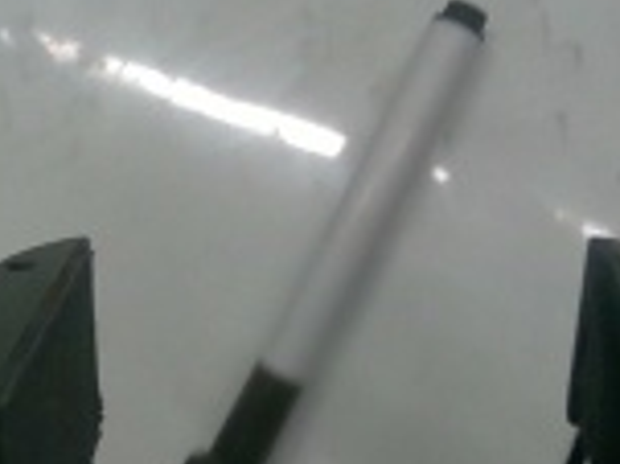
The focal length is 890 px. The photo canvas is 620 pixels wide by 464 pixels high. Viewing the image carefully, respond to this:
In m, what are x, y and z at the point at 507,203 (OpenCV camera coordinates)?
(0.036, -0.005, 0.168)

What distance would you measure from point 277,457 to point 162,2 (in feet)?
0.312

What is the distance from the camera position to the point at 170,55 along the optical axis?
0.598ft

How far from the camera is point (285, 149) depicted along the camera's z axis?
176mm

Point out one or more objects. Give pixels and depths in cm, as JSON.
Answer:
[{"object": "silver marker", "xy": [371, 223], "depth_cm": 17.1}]

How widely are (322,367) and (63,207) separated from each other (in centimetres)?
6.3

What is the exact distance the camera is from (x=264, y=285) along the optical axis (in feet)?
0.571

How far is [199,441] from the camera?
17.3 centimetres

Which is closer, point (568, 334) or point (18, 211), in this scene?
point (568, 334)

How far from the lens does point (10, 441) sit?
7.1cm

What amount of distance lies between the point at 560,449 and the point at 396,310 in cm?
3.8

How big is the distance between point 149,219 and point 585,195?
0.084m

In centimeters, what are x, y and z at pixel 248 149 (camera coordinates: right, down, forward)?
(-1.2, -1.6, 17.8)

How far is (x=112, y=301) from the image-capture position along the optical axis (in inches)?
7.06

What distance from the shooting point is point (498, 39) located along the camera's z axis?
0.562 ft

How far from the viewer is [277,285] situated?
0.174 metres
